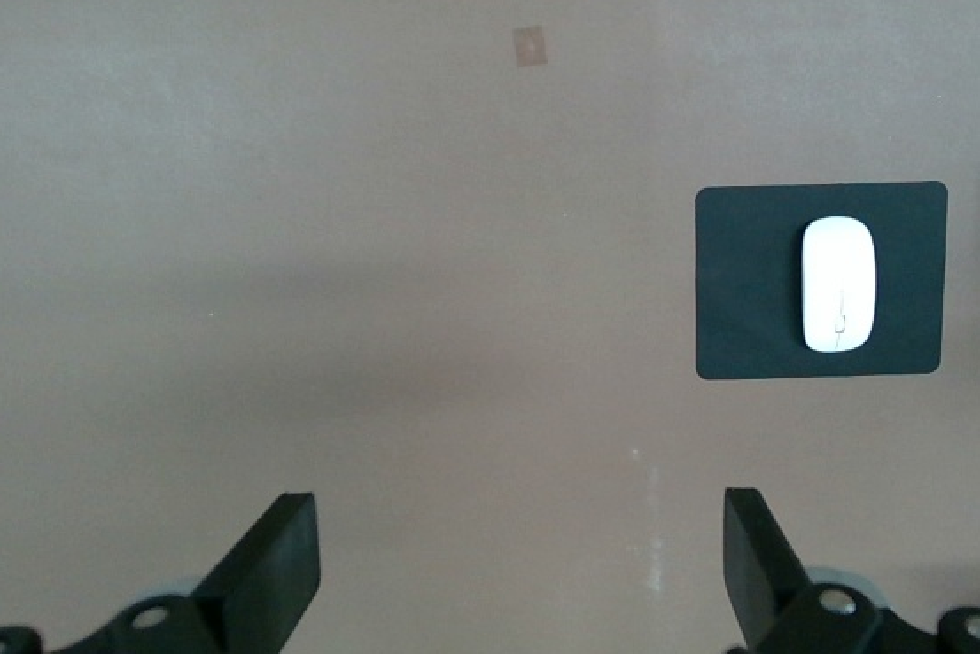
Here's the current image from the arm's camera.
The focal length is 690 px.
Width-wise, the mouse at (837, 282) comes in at 0.06 m.
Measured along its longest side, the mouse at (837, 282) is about 0.11 m.
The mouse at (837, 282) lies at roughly 0.56 m from the camera.
